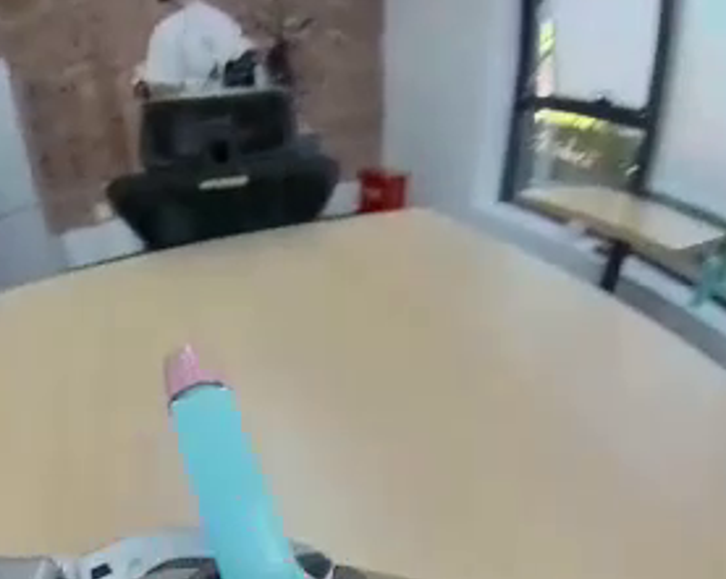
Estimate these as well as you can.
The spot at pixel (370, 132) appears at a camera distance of 10.9 feet.
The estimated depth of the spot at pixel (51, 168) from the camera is 7.4 feet.
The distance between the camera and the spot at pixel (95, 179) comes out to 8.0 feet.
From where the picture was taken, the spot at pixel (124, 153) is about 8.2 feet away.
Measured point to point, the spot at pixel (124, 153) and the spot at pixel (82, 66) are 2.2 feet apart.
